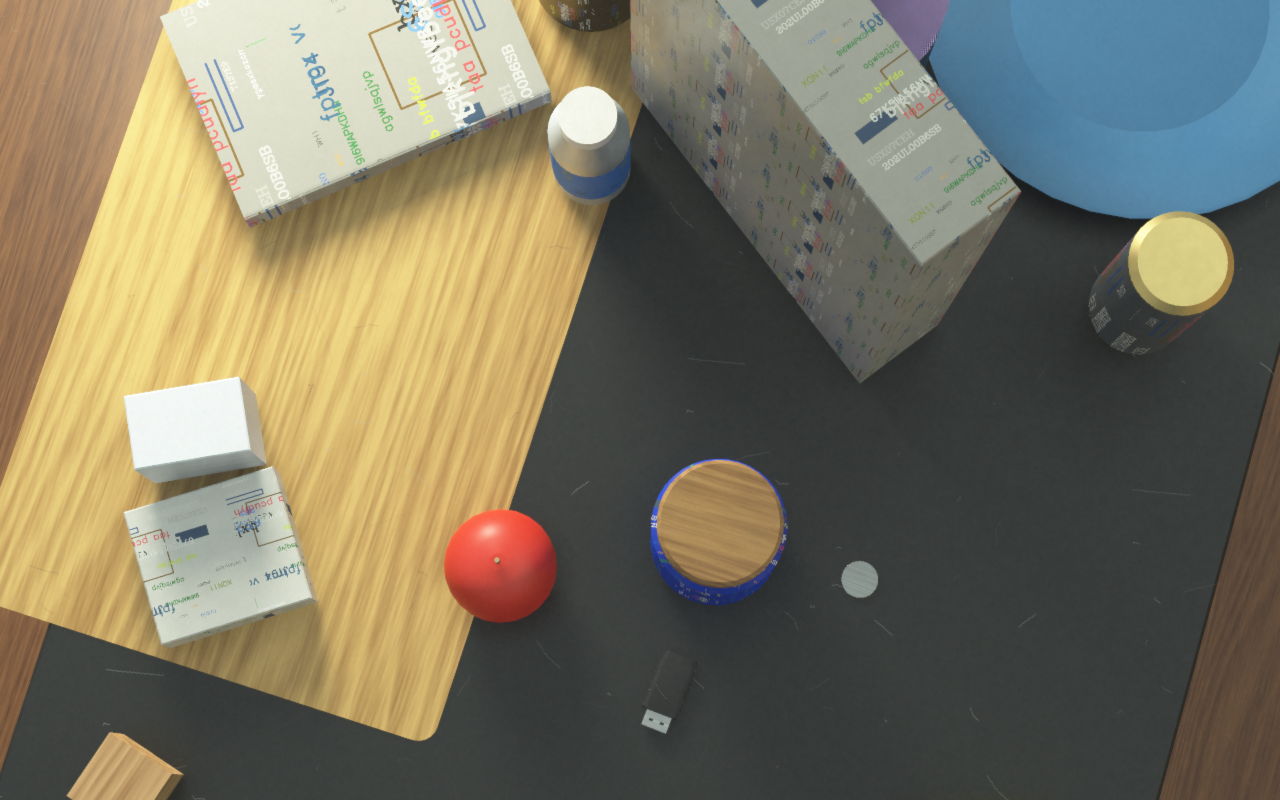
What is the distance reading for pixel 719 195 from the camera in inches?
60.14

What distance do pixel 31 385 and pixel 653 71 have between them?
3.004ft

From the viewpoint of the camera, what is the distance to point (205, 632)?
4.874 ft

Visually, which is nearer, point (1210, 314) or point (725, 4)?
point (725, 4)

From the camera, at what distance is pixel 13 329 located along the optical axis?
222.1 cm

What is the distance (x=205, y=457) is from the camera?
1.459 meters

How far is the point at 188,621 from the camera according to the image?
1481mm

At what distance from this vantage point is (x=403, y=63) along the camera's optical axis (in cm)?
153.2

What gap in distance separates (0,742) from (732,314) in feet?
2.944

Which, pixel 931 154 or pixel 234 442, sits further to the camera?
pixel 234 442

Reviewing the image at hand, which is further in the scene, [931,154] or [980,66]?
[980,66]

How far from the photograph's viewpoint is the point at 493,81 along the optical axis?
1.530 m

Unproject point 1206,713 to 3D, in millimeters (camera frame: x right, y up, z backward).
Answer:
(439, -243, -2178)

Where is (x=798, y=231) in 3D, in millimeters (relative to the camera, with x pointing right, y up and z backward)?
(78, 83, -1390)

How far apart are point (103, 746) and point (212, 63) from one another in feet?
1.224

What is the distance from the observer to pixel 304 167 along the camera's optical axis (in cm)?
152.4

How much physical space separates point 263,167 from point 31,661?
785mm
